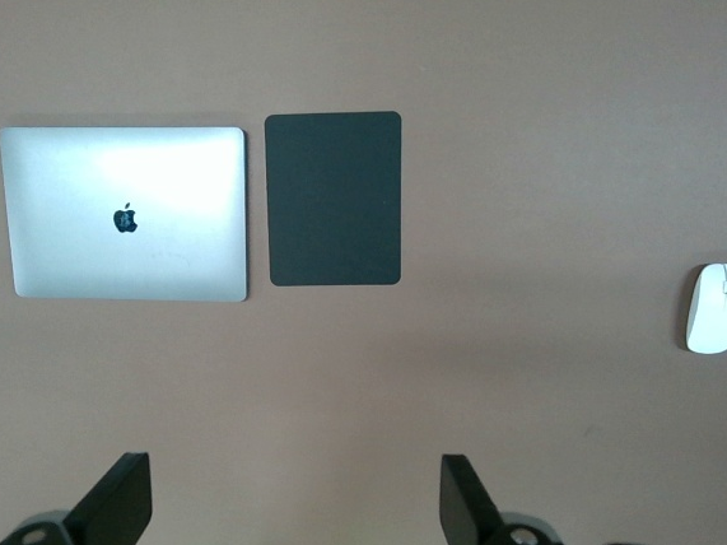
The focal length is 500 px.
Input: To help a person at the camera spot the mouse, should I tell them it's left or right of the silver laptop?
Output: right
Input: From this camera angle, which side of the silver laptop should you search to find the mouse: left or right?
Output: right
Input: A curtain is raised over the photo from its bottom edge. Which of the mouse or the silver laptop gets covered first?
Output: the mouse
